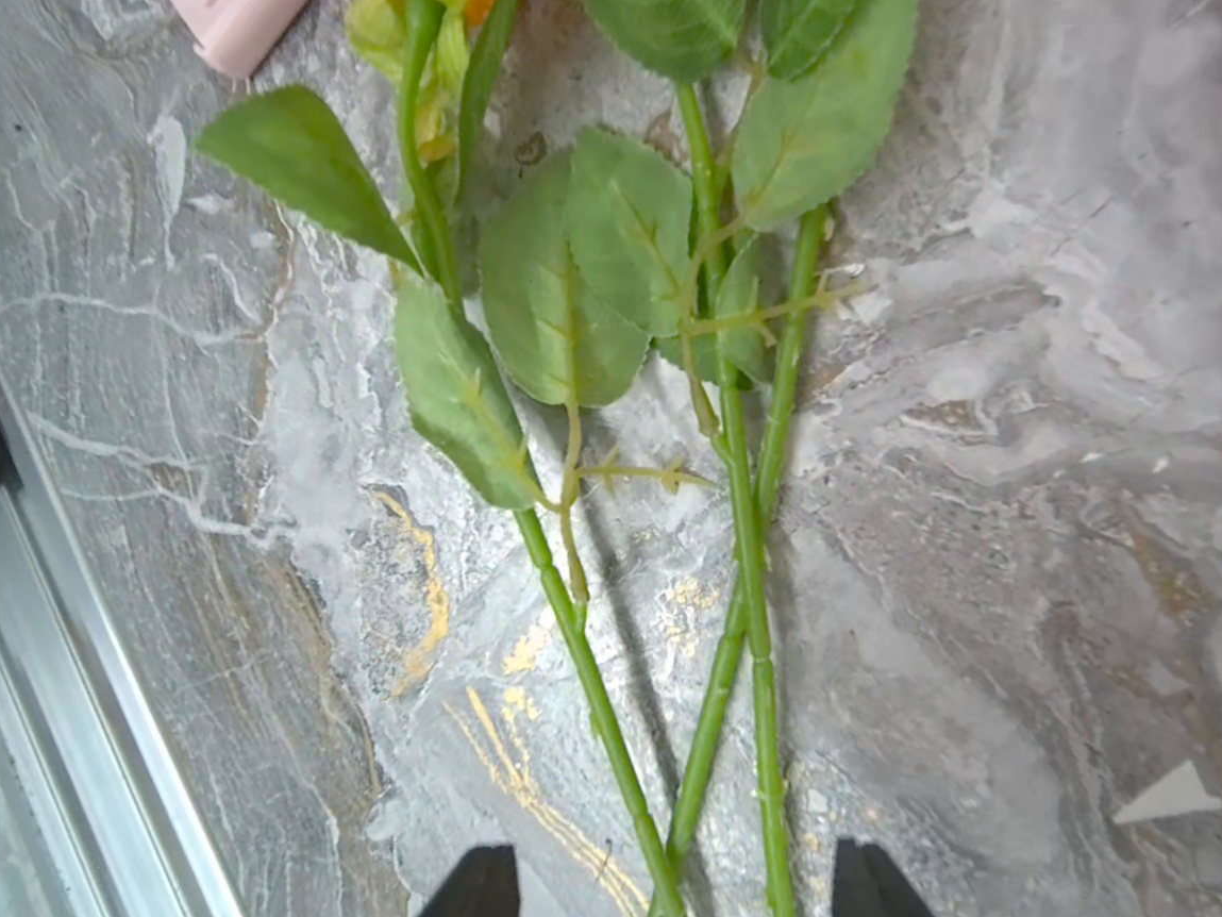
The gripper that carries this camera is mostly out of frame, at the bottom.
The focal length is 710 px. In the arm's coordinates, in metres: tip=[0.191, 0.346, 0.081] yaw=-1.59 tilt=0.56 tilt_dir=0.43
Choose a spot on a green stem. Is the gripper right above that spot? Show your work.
Green stem: pixel (703, 752)
Spot straight below the gripper: (761, 738)
Error right in the image ≈ -0.014 m
Error up in the image ≈ -0.005 m
Image right, in the arm's axes = (cos(yaw), sin(yaw)) = (cos(-1.59), sin(-1.59)) = (-0.019, -1.000)
Image up, in the arm's axes = (-sin(yaw), cos(yaw)) = (1.000, -0.019)
Move = error right * image right + error up * image up = -0.014 * (-0.019, -1.000) + (-0.005) * (1.000, -0.019) = (-0.005, 0.014) m
New position = tip + move = (0.191, 0.346) + (-0.005, 0.014) = (0.186, 0.360) m
Length of the move = sqrt((-0.005)^2 + 0.014^2) = 0.015 m
Lined up (within 0.02 m)? 0.015 < 0.02, so yes
